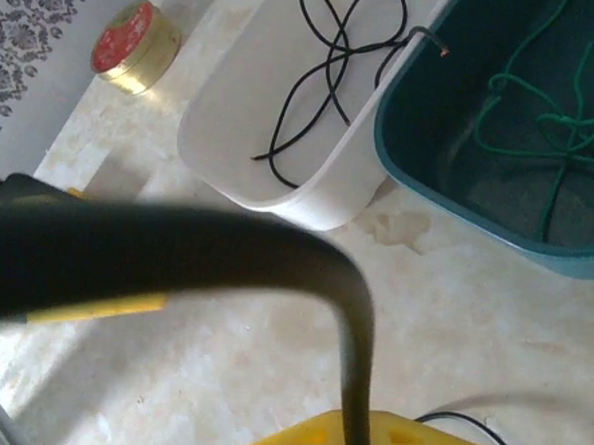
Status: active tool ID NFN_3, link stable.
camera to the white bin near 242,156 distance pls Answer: 42.9 cm
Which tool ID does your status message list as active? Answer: NFN_3
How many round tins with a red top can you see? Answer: You can see one round tin with a red top.
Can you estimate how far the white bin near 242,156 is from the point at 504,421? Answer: 27.8 cm
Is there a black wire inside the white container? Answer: Yes, a black wire is lying inside the white container.
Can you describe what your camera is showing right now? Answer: Your camera shows a pale, marbled surface with a white bin and a dark teal bin holding wires, a gold tin with a red top, and blurry black and yellow parts close to the lens.
